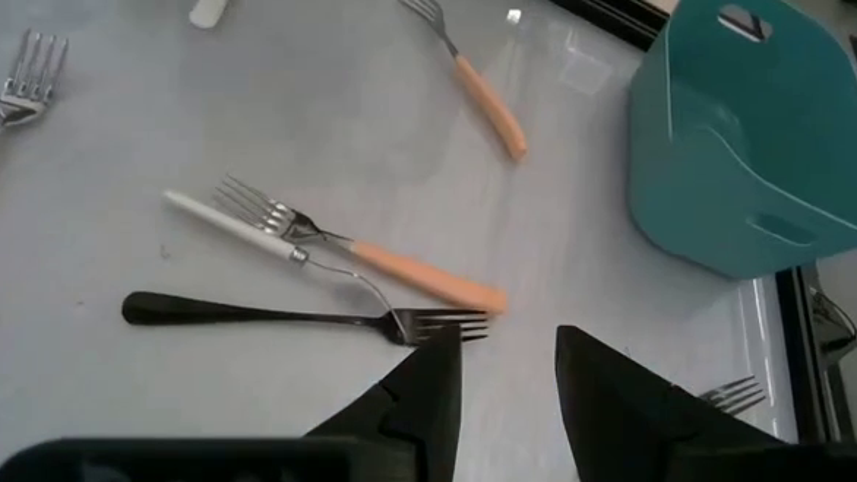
From the camera's view, to catch the dark-handled fork at x=733, y=396 before it topples sideways into the orange-handled fork at x=243, y=199, put the support on its left or right side?
Answer: left
If the gripper closed right now aiming at the dark-handled fork at x=733, y=396, on which side of the dark-handled fork at x=733, y=396, from the camera's view, would the gripper close, left or right?
Answer: left
If the gripper ignored the item closer to the image's bottom edge, which of the orange-handled fork at x=243, y=199 or the dark-handled fork at x=733, y=396 would it pick?
Answer: the orange-handled fork
